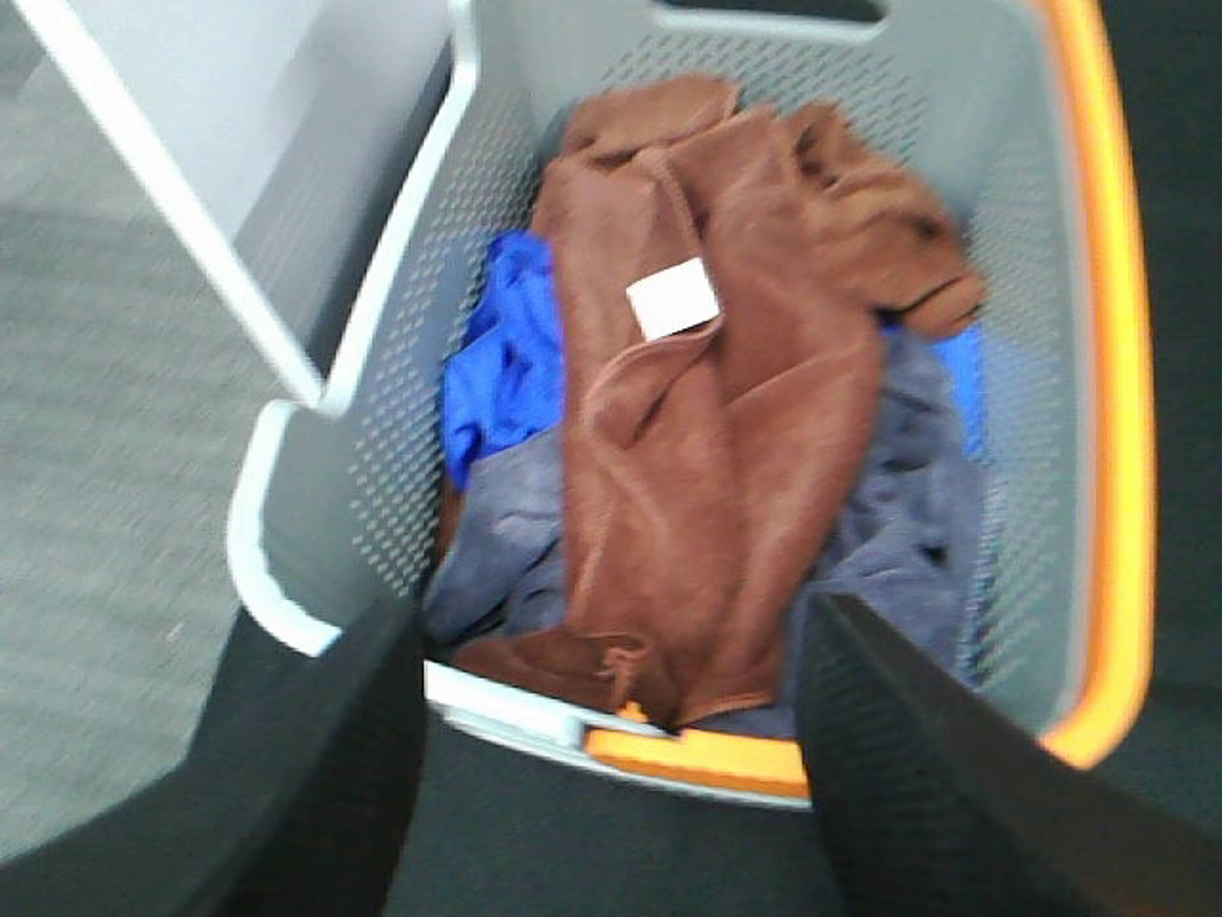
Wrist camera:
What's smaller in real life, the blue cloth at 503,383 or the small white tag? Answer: small white tag
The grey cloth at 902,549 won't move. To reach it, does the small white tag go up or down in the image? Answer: down
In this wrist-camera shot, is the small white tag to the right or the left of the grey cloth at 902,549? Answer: left
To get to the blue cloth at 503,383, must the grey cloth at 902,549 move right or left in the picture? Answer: left
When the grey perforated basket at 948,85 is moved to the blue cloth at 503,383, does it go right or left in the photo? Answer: left
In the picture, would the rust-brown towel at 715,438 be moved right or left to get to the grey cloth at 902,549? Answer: right
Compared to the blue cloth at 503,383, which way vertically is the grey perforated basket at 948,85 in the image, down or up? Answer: up
